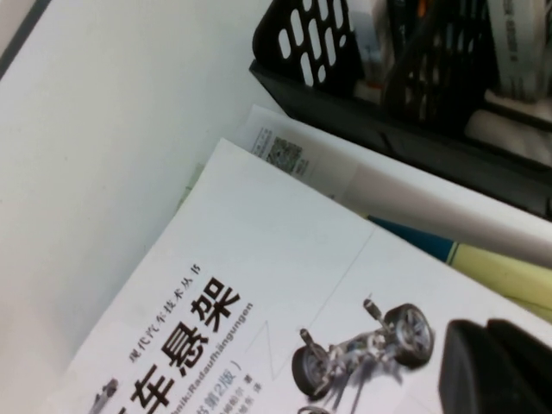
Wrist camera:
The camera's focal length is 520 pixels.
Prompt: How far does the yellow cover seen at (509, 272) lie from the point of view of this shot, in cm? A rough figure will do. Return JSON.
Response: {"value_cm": 22}

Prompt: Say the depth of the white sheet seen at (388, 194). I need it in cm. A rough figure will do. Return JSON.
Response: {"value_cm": 28}

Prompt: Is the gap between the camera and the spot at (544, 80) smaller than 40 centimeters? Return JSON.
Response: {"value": true}

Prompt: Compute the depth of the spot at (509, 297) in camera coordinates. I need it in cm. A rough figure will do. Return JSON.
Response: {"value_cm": 22}

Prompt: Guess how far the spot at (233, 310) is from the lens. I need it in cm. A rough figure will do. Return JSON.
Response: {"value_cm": 26}

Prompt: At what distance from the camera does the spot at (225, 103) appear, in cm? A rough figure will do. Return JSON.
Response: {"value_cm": 41}

